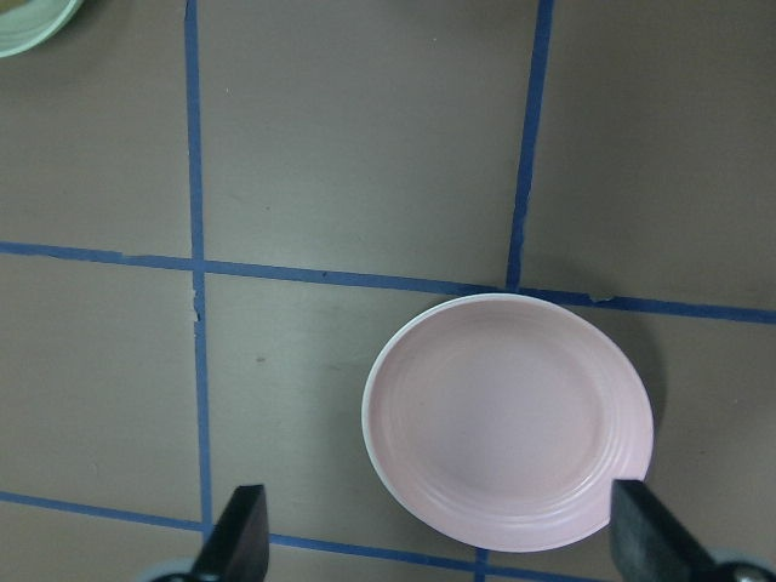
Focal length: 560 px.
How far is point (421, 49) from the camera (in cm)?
38.4
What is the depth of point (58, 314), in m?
0.475
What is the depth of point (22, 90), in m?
0.432
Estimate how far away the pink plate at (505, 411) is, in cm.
43.5
